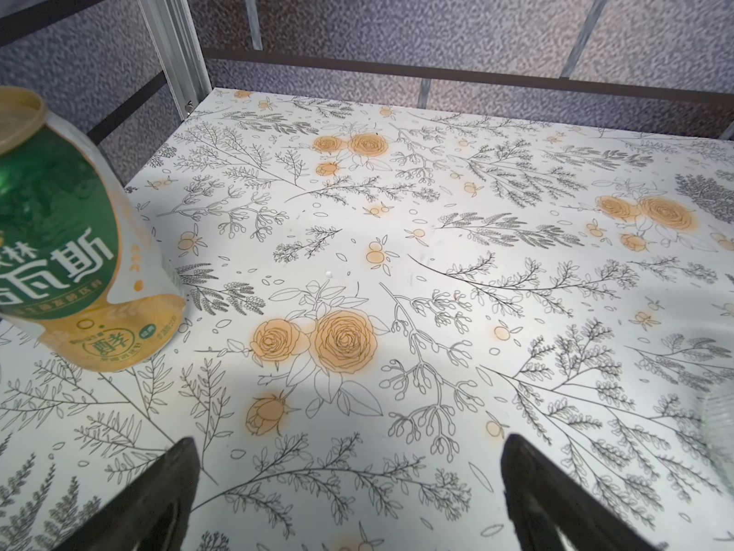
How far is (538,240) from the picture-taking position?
0.247 m

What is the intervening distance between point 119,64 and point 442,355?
393mm

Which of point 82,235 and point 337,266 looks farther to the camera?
point 337,266

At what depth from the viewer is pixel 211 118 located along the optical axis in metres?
0.318

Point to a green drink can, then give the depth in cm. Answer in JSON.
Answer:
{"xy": [30, 238], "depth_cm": 9.3}

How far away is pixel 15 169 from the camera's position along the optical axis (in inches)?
3.45

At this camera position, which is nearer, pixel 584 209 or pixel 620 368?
pixel 620 368

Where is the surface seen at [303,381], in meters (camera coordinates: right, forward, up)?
(-0.035, 0.168, -0.054)

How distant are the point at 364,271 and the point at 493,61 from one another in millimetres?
286

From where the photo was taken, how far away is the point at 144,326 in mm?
145

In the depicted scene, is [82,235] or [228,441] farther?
[228,441]

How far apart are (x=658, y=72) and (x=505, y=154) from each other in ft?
0.622

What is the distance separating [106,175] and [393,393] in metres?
0.161

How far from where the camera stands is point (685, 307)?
22.0 cm

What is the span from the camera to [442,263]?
0.742ft

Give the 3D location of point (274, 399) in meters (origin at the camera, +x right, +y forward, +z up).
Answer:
(-0.049, 0.161, -0.061)

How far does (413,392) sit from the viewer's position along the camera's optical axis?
0.170 m

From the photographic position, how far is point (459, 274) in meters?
0.221
